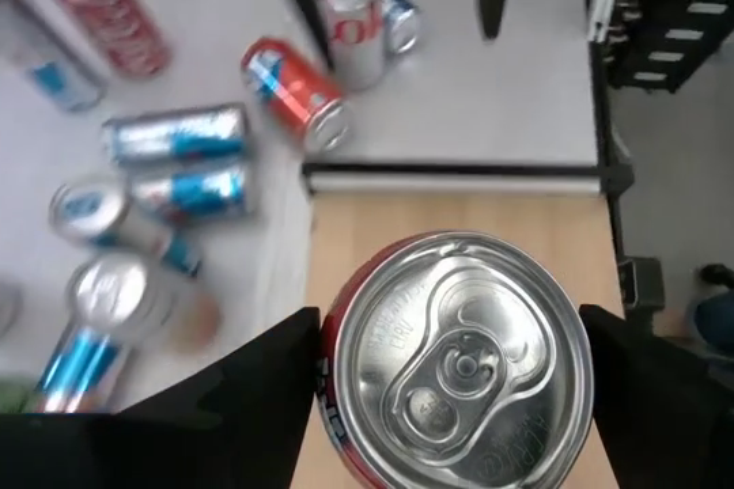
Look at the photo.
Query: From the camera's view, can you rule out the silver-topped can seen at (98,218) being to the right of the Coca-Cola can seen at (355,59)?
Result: Yes.
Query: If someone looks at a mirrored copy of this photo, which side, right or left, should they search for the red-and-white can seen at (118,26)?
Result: Right.
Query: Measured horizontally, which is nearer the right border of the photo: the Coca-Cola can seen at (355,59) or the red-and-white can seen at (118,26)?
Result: The Coca-Cola can.
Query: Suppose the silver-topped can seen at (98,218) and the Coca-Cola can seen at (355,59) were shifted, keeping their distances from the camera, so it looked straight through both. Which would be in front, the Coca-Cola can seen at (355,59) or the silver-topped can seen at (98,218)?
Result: The silver-topped can.
